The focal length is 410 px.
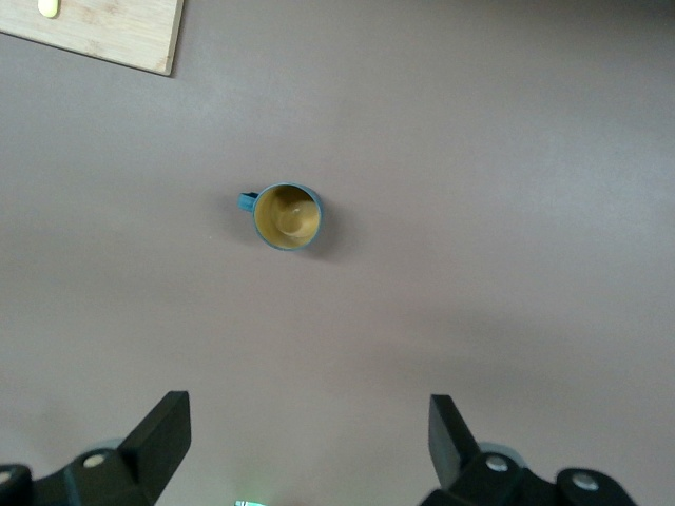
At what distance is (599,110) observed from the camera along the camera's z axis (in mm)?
540

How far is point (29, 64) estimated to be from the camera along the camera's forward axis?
0.556 m

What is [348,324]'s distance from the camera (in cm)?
60.4

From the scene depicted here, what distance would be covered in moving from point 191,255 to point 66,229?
0.617 ft

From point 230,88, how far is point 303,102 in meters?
0.101

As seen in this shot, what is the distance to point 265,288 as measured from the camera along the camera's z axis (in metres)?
0.599

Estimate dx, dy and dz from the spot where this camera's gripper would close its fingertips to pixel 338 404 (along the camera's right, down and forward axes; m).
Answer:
(0.007, 0.170, 0.463)

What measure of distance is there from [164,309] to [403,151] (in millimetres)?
419

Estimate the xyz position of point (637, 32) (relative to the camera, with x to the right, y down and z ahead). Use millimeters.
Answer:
(384, -288, 523)

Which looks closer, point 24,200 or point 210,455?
point 24,200

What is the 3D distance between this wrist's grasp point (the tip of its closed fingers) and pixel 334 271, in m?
0.429

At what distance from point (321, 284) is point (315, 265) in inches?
1.14

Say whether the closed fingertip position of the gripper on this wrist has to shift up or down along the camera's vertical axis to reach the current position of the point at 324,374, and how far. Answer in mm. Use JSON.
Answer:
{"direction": "down", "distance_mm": 123}

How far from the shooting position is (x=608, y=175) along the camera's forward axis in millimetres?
554

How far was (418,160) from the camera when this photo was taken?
56.1 centimetres

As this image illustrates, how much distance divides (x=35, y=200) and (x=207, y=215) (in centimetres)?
25.4

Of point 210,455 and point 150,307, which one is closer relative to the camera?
point 150,307

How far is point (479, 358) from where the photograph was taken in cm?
60.5

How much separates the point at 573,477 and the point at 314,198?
436 millimetres

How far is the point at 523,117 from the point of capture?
0.546 meters

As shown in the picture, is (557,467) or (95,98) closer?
(95,98)

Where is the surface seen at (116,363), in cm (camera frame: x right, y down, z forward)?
(-34.6, 16.8, 62.7)

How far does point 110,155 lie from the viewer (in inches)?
22.58

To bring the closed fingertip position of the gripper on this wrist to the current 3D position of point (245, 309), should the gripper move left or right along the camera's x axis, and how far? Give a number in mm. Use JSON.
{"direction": "left", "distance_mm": 130}

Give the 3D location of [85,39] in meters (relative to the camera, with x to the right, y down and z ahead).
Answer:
(-0.341, -0.289, 0.542)
